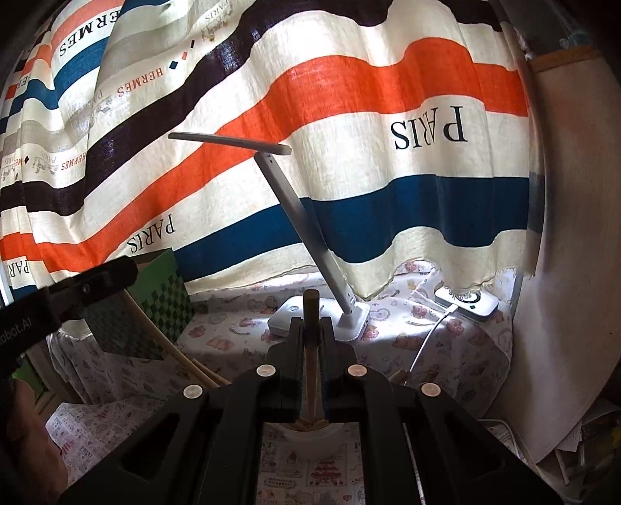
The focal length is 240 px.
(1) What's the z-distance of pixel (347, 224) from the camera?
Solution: About 23 cm.
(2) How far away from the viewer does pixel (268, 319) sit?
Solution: About 36 cm.
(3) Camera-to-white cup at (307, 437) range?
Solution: About 21 cm.
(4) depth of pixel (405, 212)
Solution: About 27 cm.
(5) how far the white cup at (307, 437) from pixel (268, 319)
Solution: About 19 cm.
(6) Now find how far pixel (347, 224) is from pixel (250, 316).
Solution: About 24 cm.
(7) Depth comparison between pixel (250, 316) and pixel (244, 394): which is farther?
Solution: Pixel (250, 316).
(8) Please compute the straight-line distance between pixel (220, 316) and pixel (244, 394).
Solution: About 35 cm.
